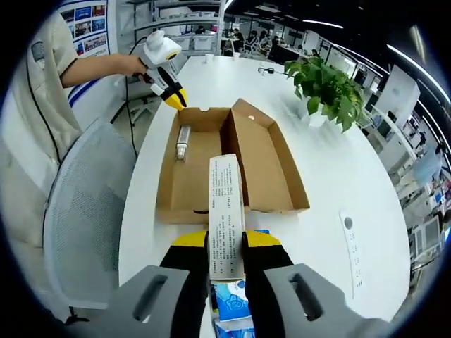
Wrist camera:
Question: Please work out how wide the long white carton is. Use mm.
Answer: About 29 mm

